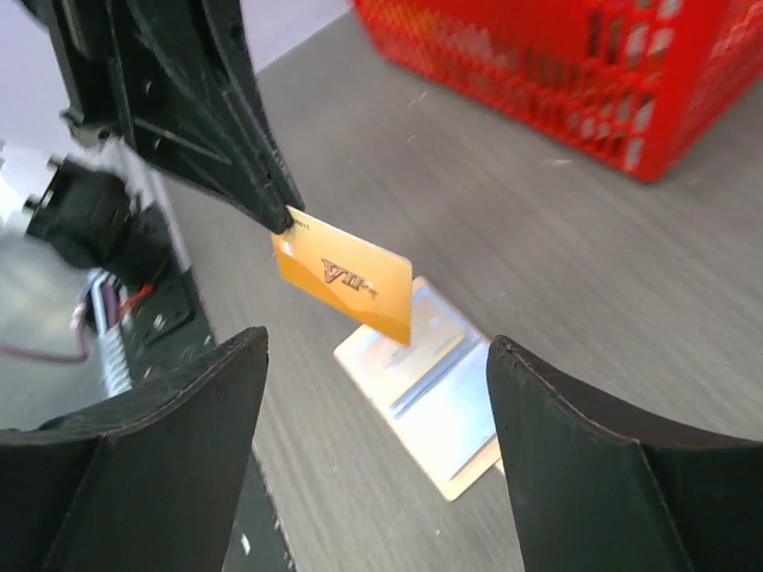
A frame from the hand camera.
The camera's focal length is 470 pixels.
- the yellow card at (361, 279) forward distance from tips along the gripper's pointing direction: 55 millimeters
